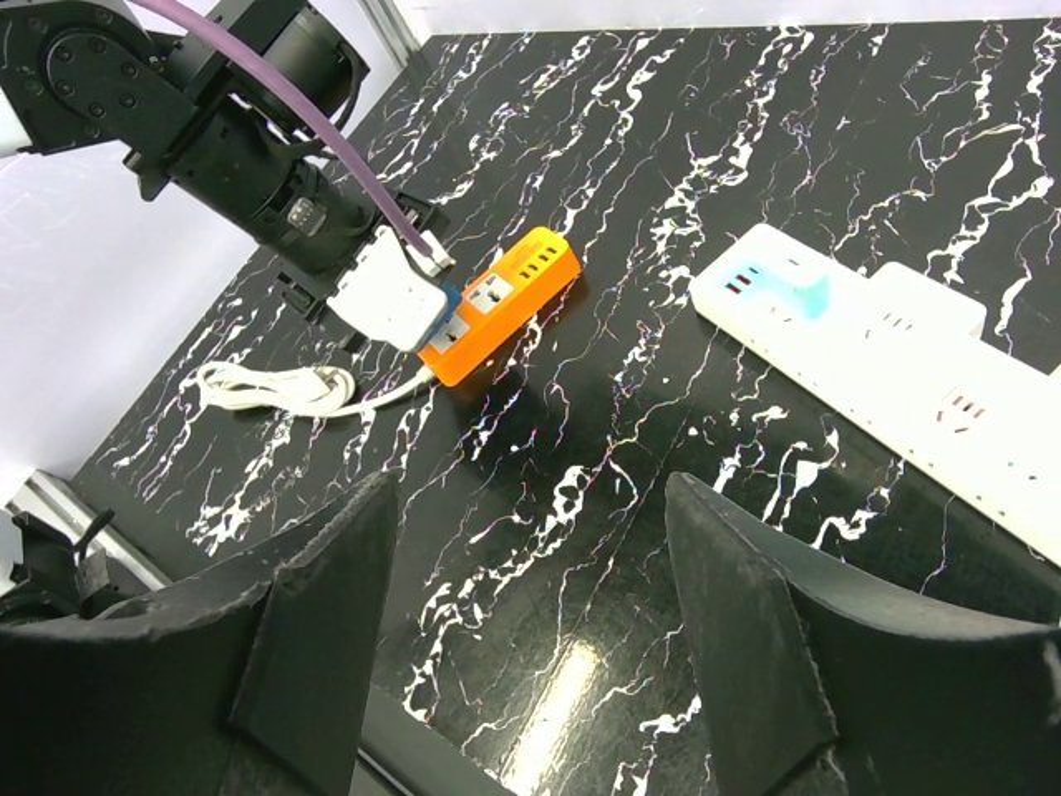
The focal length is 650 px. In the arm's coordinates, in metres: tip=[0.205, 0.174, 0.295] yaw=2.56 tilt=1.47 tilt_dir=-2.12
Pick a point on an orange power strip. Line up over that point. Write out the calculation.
Orange power strip: pixel (528, 277)
Where the gripper would land: (720, 695)
Offset right in the image ≈ -0.102 m
Offset up in the image ≈ 0.330 m
Image right, in the arm's axes = (cos(yaw), sin(yaw)) = (cos(2.56), sin(2.56)) = (-0.836, 0.549)
Image up, in the arm's axes = (-sin(yaw), cos(yaw)) = (-0.549, -0.836)
Move = offset right · image right + offset up · image up = -0.102 · (-0.836, 0.549) + 0.330 · (-0.549, -0.836) = (-0.096, -0.332) m
Goal = tip + move = (0.205, 0.174) + (-0.096, -0.332) = (0.109, -0.158) m
Length of the move = √((-0.096)² + (-0.332)²) = 0.346 m
Already lined up (within 0.02 m)? 0.346 ≥ 0.02, so no
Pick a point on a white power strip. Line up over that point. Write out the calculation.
White power strip: pixel (886, 347)
Where the gripper would land: (720, 695)
Offset right in the image ≈ 0.125 m
Offset up in the image ≈ 0.148 m
Image right, in the arm's axes = (cos(yaw), sin(yaw)) = (cos(2.56), sin(2.56)) = (-0.836, 0.549)
Image up, in the arm's axes = (-sin(yaw), cos(yaw)) = (-0.549, -0.836)
Move = offset right · image right + offset up · image up = 0.125 · (-0.836, 0.549) + 0.148 · (-0.549, -0.836) = (-0.186, -0.055) m
Goal = tip + move = (0.205, 0.174) + (-0.186, -0.055) = (0.019, 0.119) m
Length of the move = √((-0.186)² + (-0.055)²) = 0.194 m
Already lined up (within 0.02 m)? 0.194 ≥ 0.02, so no
